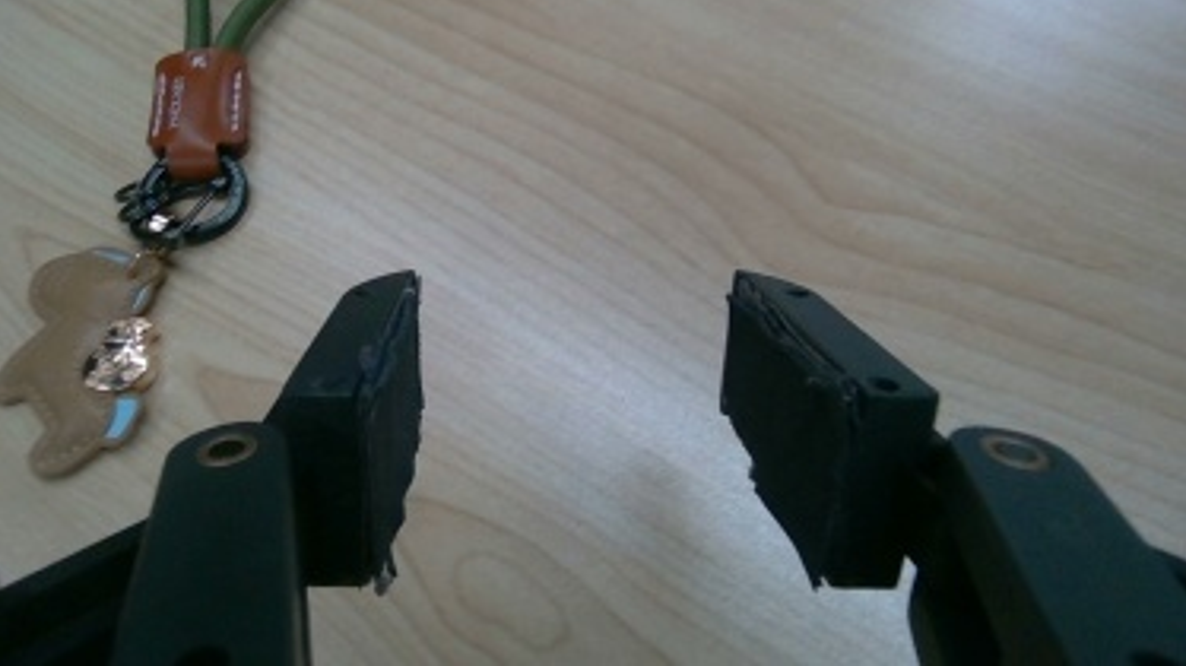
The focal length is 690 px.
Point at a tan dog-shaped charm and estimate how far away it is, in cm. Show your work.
Position in the image: (80, 372)
Endpoints: (38, 474), (123, 252)
Size in pixels = √((123 − 38)² + (474 − 252)²) = 238 px
True size ≈ 5.6 cm
Depth = focal length × true size / size in pixels = 690 × 5.6 / 238 = 16.2 cm
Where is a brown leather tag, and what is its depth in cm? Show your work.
Position in the image: (201, 84)
Endpoints: (153, 114), (245, 114)
Size in pixels = 245 − 153 = 92 px
True size ≈ 2.4 cm
Depth = focal length × true size / size in pixels = 690 × 2.4 / 92 = 18.0 cm
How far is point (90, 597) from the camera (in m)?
0.06
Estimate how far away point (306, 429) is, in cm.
7.0
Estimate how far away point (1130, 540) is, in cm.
5.5
